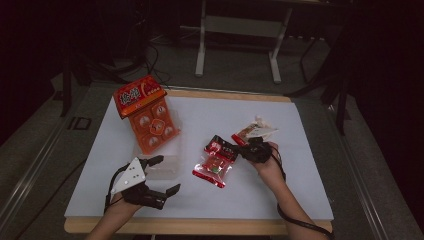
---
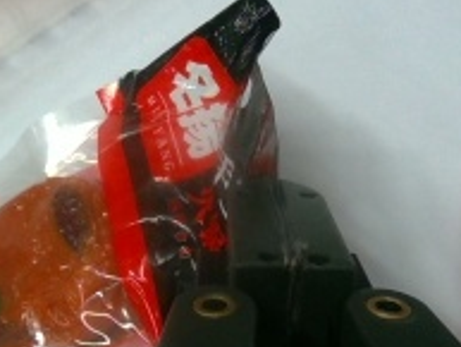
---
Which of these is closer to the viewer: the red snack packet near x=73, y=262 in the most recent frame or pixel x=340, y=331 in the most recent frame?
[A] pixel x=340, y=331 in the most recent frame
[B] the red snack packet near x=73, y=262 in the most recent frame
A
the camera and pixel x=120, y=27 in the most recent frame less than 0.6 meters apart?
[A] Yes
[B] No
A
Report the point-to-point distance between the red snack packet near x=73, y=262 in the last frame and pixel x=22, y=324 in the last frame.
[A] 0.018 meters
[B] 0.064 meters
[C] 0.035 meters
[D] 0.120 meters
A
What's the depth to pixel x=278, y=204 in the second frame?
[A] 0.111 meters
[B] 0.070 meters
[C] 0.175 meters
A
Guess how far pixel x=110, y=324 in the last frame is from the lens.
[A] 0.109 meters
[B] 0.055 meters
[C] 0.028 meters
A
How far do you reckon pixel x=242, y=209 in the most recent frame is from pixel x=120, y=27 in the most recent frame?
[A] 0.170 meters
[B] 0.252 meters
A
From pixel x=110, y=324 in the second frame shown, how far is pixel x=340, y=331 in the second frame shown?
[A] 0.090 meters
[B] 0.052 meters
B
